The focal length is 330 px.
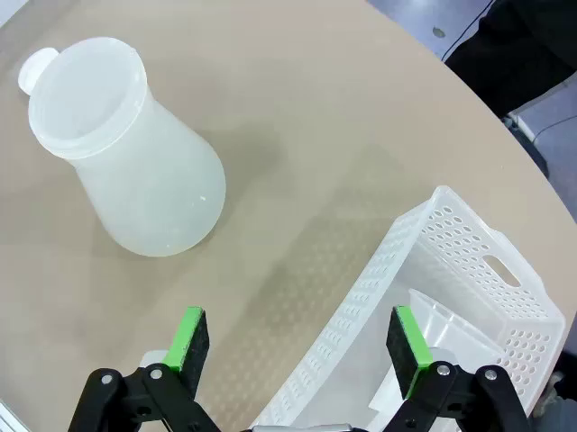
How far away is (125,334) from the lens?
9.18 inches

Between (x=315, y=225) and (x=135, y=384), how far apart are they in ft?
0.68

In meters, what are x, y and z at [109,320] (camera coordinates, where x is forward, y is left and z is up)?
(0.232, 0.148, -0.083)

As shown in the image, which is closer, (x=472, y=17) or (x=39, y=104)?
(x=39, y=104)

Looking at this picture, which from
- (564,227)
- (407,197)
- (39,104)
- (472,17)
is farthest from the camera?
(472,17)

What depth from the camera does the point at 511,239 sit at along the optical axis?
0.32m

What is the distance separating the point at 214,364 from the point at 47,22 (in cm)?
41.4

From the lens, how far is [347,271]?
0.899 feet

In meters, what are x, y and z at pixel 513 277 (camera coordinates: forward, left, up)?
(0.309, -0.256, -0.066)

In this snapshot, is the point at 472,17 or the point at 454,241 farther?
the point at 472,17

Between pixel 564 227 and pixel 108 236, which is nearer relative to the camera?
pixel 108 236

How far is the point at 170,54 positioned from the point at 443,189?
26.8 cm

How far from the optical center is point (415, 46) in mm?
326

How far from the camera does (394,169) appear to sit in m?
0.30

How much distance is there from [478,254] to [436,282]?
0.05 meters

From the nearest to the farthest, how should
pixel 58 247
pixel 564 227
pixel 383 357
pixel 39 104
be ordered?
pixel 39 104
pixel 58 247
pixel 383 357
pixel 564 227

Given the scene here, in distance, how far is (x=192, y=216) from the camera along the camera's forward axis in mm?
213

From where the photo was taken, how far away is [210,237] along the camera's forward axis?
0.846ft

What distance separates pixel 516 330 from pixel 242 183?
1.069 feet

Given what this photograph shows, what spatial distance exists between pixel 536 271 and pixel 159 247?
415mm

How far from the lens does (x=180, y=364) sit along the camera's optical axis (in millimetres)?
95

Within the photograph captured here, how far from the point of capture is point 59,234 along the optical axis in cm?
23.3

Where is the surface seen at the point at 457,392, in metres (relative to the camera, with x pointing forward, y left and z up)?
(0.082, -0.052, -0.054)
